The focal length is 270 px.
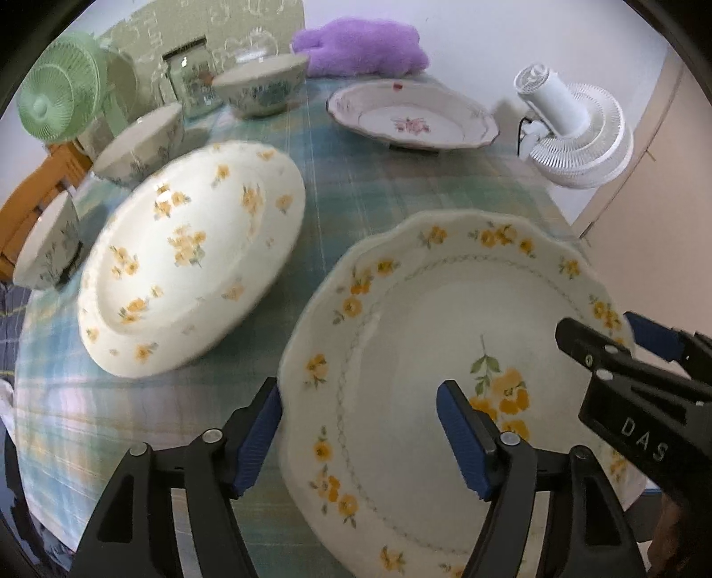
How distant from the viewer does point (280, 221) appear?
145mm

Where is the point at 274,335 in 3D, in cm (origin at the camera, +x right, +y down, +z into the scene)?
(-4.9, 1.5, 15.2)

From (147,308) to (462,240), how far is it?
21.1cm

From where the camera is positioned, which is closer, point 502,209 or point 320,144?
point 502,209

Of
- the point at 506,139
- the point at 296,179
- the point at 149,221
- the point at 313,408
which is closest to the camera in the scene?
the point at 313,408

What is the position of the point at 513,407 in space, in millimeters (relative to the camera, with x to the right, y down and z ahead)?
(84, 53, 125)

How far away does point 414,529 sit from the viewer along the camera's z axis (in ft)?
0.305

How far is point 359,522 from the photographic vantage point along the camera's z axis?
89mm

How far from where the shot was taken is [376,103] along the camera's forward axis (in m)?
0.251

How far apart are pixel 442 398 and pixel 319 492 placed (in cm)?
6.3

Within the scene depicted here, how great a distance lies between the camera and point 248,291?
0.127 m

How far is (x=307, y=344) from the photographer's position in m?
0.113

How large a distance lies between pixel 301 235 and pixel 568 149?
55.3 cm

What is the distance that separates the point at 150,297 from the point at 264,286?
0.109m

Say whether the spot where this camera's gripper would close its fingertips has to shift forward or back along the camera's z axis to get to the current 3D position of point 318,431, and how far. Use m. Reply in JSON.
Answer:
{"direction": "back", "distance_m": 0.026}

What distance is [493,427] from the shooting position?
3.02 inches

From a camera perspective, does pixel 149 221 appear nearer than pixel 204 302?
No

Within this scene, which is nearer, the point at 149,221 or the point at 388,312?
the point at 388,312

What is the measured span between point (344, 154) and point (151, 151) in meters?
0.195

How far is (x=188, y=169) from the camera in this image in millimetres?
187

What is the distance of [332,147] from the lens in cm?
22.8

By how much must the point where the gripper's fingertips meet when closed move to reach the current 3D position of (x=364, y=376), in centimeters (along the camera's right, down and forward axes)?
(0.3, -0.3, -0.5)

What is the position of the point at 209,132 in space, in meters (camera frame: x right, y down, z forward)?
(-0.198, -0.236, 0.266)

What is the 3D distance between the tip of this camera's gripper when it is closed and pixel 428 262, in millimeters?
73

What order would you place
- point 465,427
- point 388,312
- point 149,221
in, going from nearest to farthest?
point 465,427, point 388,312, point 149,221

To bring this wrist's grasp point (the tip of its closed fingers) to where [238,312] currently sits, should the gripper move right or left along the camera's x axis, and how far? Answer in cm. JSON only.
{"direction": "left", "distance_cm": 5.7}

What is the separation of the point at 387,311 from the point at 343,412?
0.177 ft
